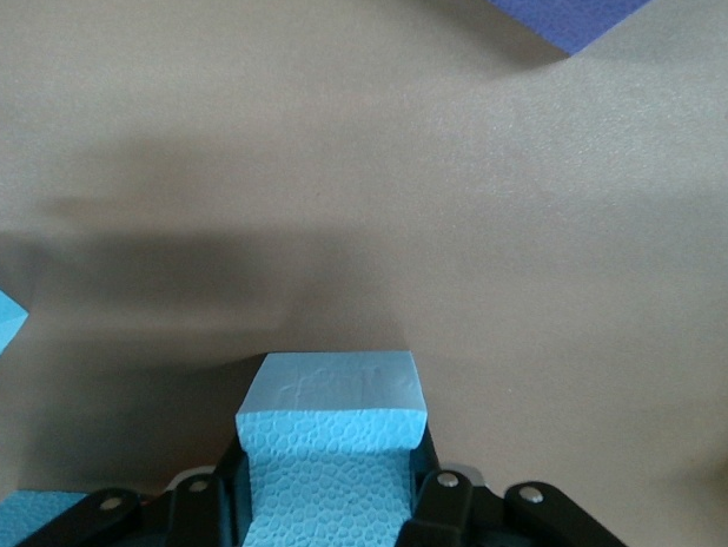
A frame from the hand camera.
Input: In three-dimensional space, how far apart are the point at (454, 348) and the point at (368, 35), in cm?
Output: approximately 12 cm
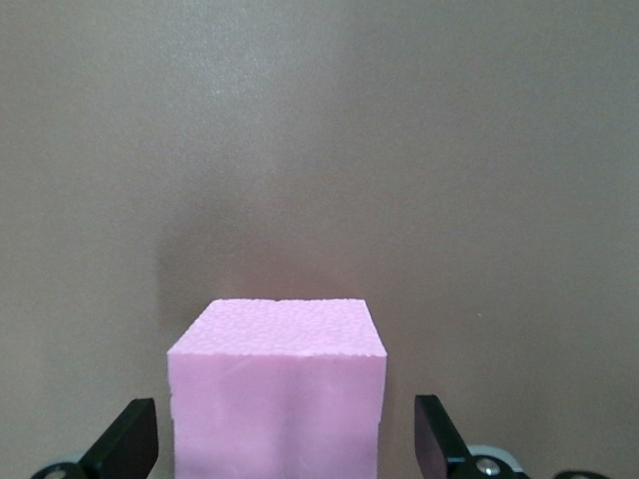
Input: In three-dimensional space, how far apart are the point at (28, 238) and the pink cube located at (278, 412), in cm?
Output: approximately 13 cm
